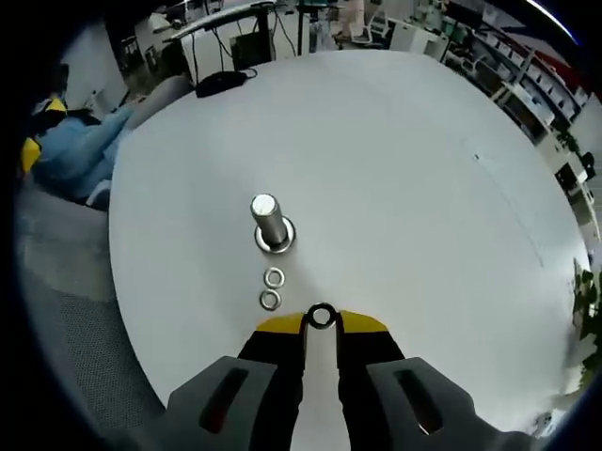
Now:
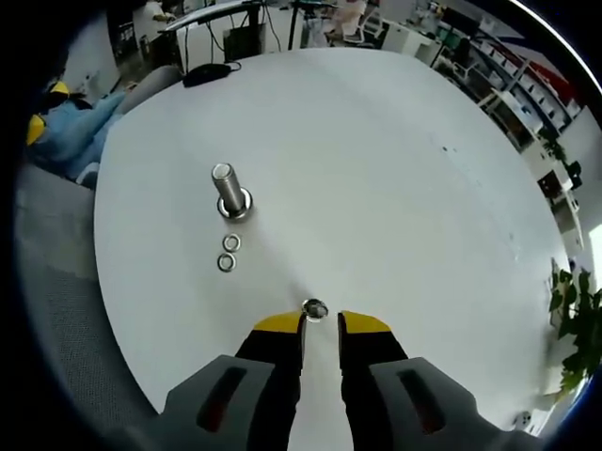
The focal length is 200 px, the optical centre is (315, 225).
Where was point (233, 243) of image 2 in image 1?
[276, 279]
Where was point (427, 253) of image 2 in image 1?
[469, 272]
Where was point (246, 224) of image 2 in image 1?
[289, 256]
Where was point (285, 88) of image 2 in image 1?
[309, 96]
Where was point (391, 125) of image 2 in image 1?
[424, 134]
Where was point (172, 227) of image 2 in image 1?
[201, 260]
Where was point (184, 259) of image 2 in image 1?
[220, 297]
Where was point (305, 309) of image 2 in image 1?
hidden
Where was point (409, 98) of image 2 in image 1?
[434, 102]
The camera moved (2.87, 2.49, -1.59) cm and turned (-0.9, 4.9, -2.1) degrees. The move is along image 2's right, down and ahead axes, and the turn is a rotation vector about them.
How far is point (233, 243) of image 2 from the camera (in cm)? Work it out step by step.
In image 1: (276, 279)
Lens distortion: small
Corrected for the turn = (276, 279) rotated by (0.9, -4.9, 2.1) degrees = (256, 275)
Disparity in y = 275 - 243 = 32 px
Pixels from centre = 275 - 225 = 50 px
Depth = (focal length * move down - pixels from centre * move ahead) / disparity = (200 * 2.49 - 50 * (-1.59)) / 32 = (498 - (-79.5)) / 32 = 577.5 / 32 = 18.0 cm
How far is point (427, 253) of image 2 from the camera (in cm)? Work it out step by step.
In image 1: (469, 272)
Lens distortion: too large to triangulate
Estimated depth ≈ 20.5 cm
